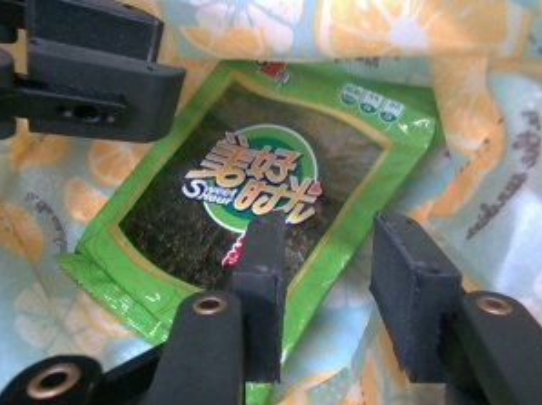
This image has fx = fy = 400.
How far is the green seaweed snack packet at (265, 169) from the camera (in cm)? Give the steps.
Physical span: about 13.7 cm
Edge pixels: (150, 341), (335, 66)
Span in the image = sqrt((335 - 150)^2 + (341 - 66)^2) = 331 px
Depth = focal length * physical span / span in the image = 400 * 13.7 / 331 = 16.6 cm
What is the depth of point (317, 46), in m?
0.108
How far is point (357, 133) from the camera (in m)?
0.164
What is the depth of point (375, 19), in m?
0.084
